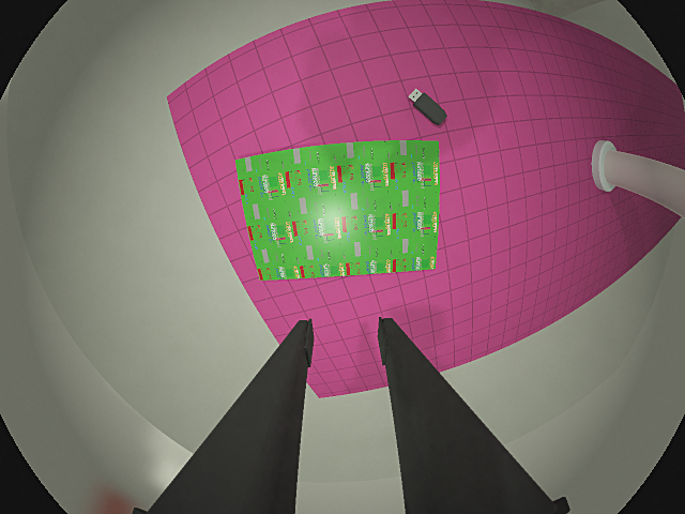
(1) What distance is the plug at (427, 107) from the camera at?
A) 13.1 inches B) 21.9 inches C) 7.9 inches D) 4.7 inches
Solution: C
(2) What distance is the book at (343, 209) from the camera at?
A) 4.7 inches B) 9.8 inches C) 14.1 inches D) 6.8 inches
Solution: B
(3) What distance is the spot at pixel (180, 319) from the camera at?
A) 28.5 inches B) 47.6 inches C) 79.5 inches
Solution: B
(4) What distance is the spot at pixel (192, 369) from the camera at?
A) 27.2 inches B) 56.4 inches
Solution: B
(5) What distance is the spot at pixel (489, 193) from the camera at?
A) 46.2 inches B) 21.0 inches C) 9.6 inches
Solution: C
